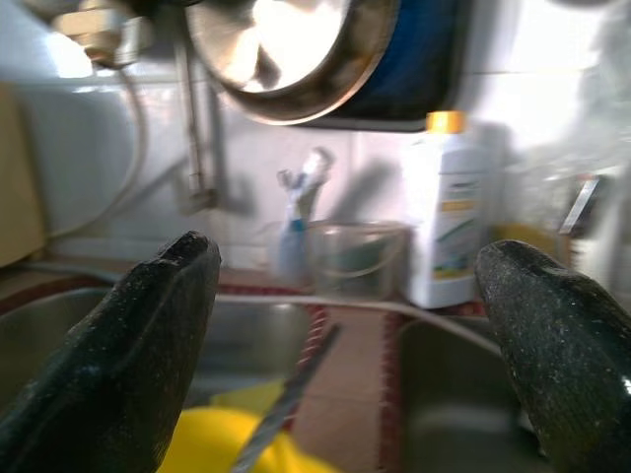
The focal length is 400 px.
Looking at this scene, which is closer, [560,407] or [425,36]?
[560,407]

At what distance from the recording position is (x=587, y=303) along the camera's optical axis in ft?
0.218

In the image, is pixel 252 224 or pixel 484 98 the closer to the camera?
pixel 484 98

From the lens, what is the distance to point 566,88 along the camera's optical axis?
1.541 ft

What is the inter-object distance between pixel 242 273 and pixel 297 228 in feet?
0.439

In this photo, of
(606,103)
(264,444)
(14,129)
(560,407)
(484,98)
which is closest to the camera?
(560,407)

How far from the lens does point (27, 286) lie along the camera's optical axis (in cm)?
54.2

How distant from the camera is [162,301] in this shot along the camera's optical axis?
6.8 cm

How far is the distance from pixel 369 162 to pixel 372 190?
0.129ft

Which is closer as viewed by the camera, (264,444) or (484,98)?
(264,444)

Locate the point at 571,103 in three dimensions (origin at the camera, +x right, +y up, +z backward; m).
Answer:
(0.303, 0.154, -0.470)

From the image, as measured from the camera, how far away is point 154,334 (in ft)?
0.213

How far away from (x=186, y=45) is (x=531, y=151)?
0.464m

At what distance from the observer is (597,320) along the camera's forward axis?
63mm

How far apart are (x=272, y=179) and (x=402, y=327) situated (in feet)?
0.884

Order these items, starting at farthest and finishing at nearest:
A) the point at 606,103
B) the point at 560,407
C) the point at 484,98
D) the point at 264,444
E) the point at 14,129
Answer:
the point at 14,129, the point at 484,98, the point at 606,103, the point at 264,444, the point at 560,407

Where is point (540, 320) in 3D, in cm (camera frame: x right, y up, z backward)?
(4.2, -1.6, -7.4)

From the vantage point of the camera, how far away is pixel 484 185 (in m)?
0.451

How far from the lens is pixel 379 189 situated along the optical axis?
0.546 metres

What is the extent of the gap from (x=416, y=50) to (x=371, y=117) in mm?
90

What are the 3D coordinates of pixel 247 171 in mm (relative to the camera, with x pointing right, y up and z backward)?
(-99, 88, -572)

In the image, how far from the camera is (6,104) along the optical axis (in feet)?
1.859

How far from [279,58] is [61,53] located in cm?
36.5
